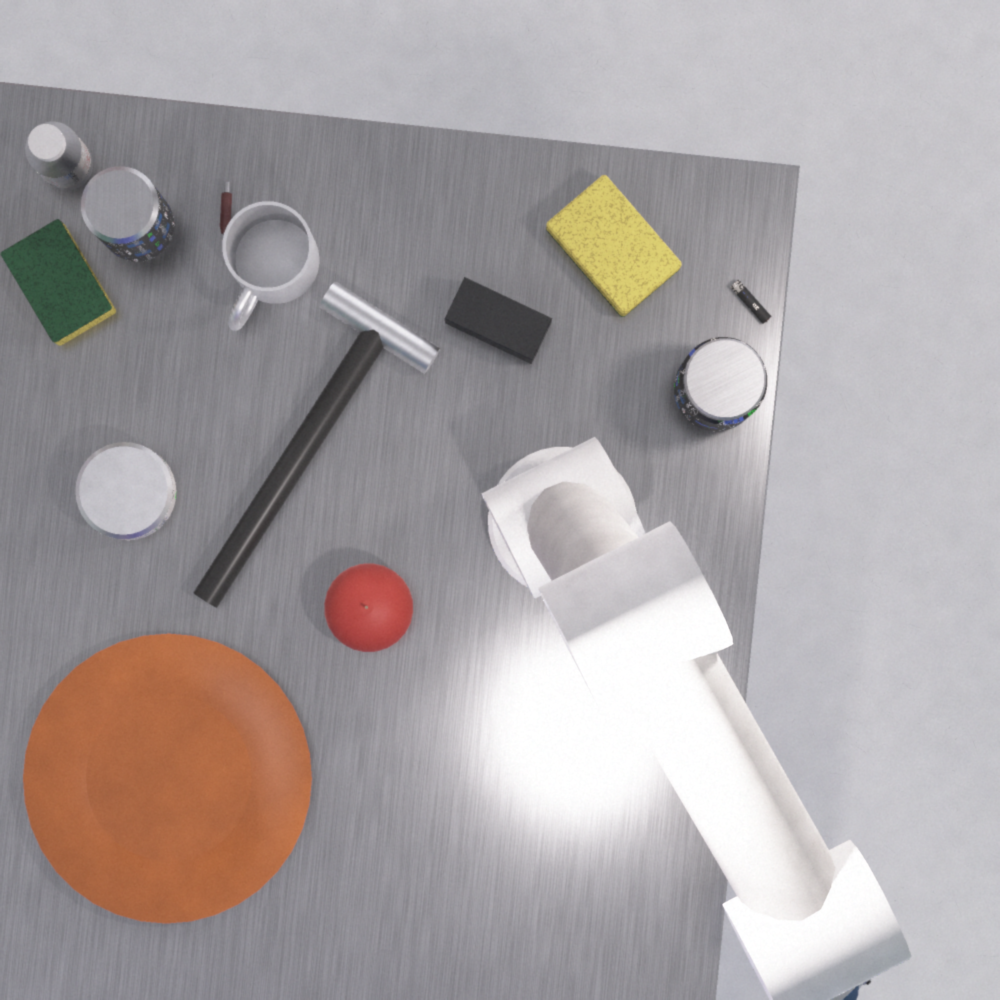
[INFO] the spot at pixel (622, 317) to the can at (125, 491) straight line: 0.5 m
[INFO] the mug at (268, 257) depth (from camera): 2.5 m
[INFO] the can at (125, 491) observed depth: 2.4 m
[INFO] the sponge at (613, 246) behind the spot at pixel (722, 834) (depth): 0.4 m
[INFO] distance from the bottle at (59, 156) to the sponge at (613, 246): 0.5 m
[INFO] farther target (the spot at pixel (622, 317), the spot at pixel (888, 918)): the spot at pixel (622, 317)
